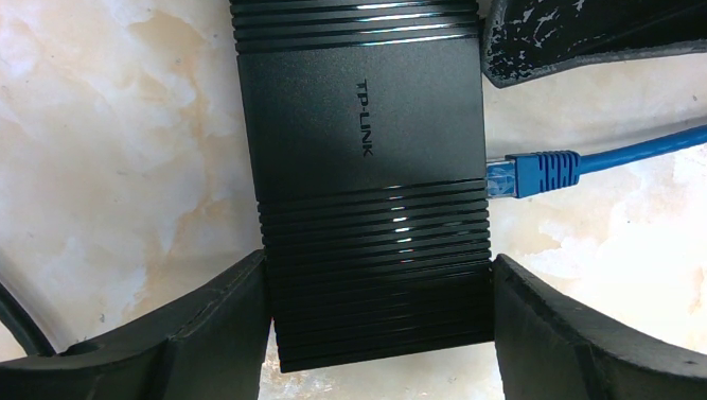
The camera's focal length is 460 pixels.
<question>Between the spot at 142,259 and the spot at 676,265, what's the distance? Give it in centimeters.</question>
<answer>19.3</answer>
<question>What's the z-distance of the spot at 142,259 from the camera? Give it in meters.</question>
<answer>0.151</answer>
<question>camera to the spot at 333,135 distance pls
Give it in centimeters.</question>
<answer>12.3</answer>
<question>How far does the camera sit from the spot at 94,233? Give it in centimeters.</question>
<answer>14.9</answer>
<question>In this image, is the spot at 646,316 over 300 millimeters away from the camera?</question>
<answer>No.</answer>
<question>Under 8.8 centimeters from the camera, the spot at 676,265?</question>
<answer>No.</answer>
